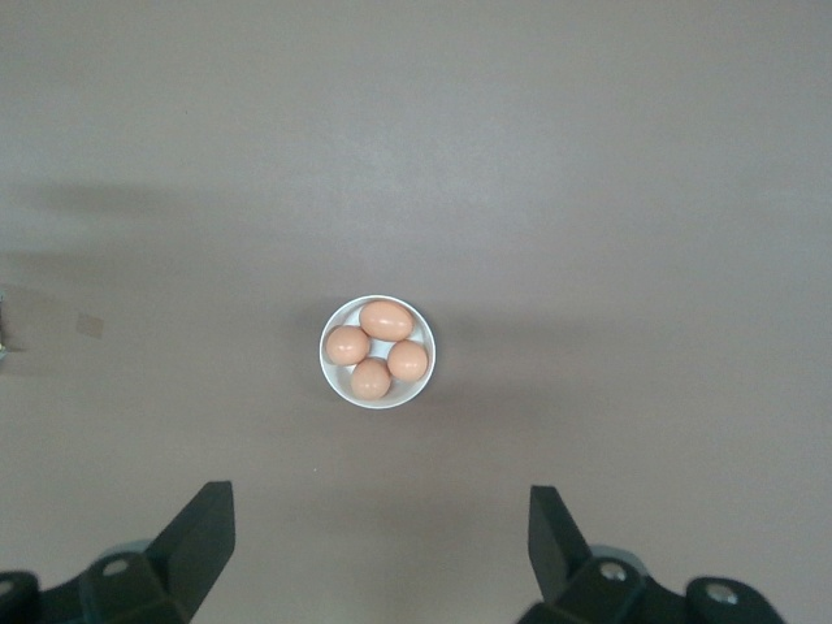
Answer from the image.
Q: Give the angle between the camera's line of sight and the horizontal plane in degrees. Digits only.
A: 82
